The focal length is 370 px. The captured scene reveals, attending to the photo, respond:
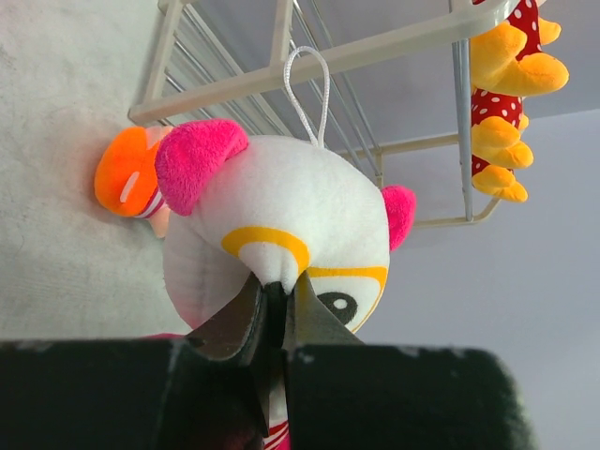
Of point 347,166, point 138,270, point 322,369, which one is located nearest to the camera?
point 322,369

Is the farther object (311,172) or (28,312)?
(28,312)

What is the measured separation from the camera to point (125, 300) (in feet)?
1.296

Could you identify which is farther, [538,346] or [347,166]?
[538,346]

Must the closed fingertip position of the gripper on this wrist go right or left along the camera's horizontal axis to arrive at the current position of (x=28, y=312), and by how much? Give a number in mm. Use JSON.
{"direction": "left", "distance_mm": 221}

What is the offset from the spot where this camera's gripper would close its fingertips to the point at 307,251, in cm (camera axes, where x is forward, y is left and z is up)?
(-1.8, -0.9, 0.9)

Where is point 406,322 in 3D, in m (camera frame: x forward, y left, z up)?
(0.758, -0.223, -0.191)

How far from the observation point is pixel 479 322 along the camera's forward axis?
70.5cm

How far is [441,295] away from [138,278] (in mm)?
584

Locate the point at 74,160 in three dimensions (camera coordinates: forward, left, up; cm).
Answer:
(35.4, 21.7, 6.6)

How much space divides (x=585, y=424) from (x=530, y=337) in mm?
145

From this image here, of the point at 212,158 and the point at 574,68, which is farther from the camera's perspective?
the point at 574,68

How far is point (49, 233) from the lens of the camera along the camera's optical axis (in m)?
0.327

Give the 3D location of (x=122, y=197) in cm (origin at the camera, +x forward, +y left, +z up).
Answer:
(33.5, 16.0, 2.9)

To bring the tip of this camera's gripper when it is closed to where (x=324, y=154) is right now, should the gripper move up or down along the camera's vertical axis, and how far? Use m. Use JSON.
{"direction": "up", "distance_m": 0.047}

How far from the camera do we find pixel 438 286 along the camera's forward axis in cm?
75.7

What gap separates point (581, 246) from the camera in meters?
0.678

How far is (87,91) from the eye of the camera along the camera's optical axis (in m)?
0.372

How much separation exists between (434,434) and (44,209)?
0.380 metres

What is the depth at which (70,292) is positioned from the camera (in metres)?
0.341

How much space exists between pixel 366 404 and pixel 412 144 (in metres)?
0.779

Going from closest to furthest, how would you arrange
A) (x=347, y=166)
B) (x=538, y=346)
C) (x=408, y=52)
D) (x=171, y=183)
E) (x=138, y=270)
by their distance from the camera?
(x=171, y=183) < (x=347, y=166) < (x=408, y=52) < (x=138, y=270) < (x=538, y=346)

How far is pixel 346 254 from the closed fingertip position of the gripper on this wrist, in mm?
26

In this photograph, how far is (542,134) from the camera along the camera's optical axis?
30.51 inches

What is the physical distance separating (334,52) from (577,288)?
63.9cm

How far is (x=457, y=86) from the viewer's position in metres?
0.349

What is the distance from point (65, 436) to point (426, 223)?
0.702m
